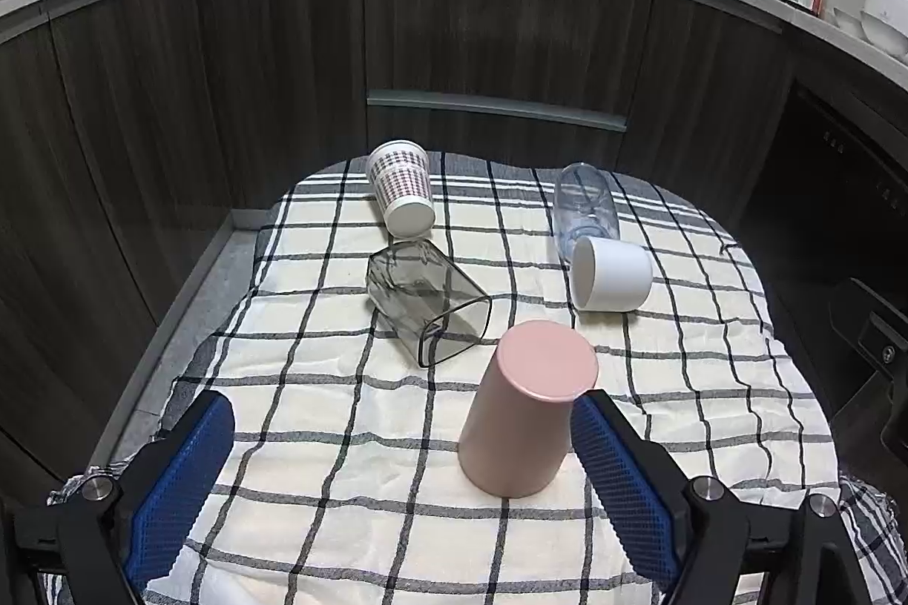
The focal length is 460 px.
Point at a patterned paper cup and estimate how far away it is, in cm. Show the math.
Pixel: (402, 196)
Opposite edges: (375, 192), (431, 186)
Apparent size = sqrt((431 - 375)**2 + (192 - 186)**2) = 56 px
Actual size ~ 5.9 cm
Depth = focal length * actual size / apparent size = 460 * 5.9 / 56 = 48.5 cm
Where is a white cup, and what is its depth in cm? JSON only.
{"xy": [611, 273], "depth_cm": 36.7}
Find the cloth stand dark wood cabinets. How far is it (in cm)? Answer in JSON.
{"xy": [482, 42], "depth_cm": 85.6}
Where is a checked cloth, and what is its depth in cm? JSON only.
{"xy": [334, 508], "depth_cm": 26.9}
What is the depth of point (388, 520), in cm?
26.3
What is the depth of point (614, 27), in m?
0.781
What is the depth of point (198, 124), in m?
0.966
